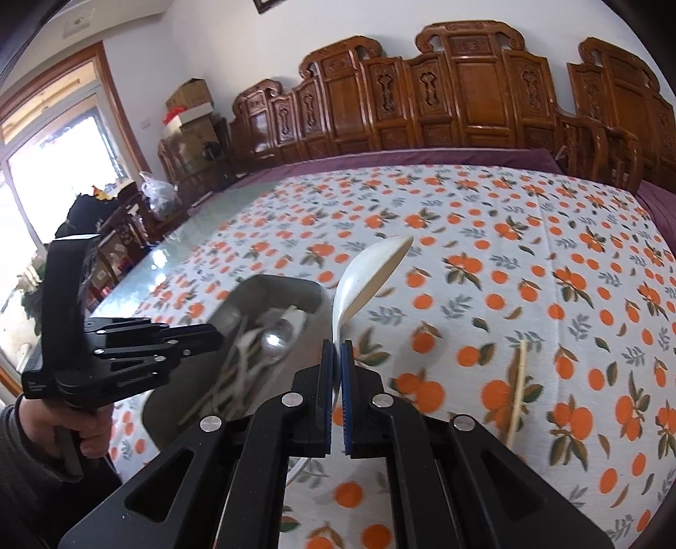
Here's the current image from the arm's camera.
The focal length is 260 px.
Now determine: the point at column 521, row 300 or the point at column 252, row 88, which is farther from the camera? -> point at column 252, row 88
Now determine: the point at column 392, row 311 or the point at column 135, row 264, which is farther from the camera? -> point at column 135, row 264
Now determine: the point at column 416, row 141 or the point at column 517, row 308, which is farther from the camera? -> point at column 416, row 141
